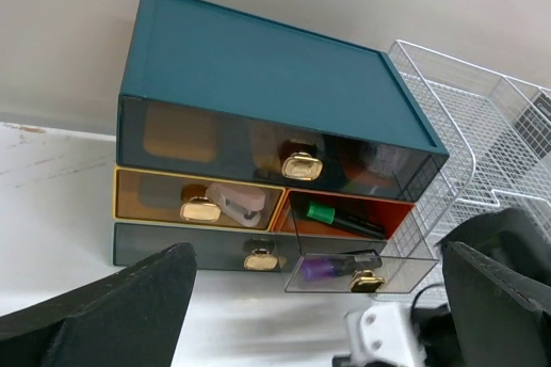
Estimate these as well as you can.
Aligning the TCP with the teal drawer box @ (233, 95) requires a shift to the left.
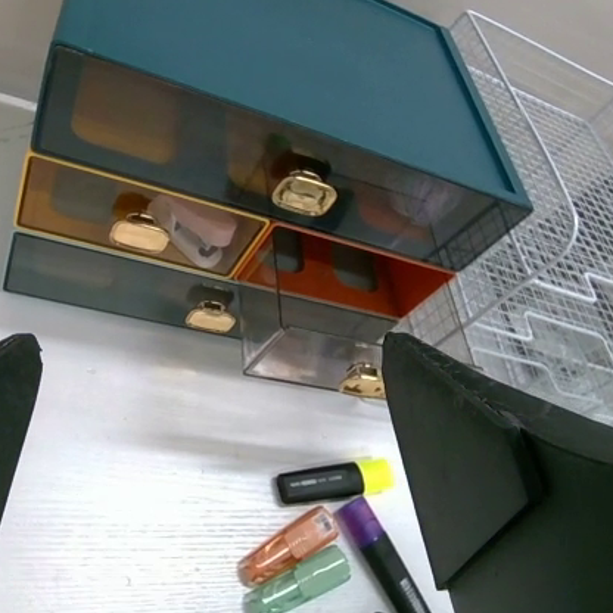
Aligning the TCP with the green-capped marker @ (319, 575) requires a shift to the right.
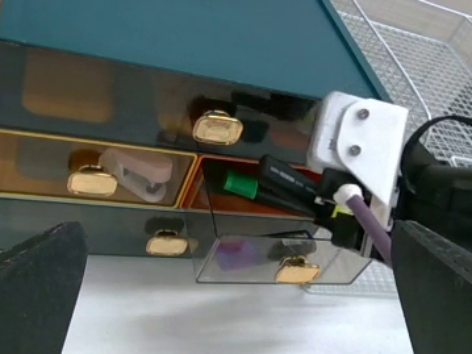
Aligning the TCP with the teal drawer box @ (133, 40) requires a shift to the left.
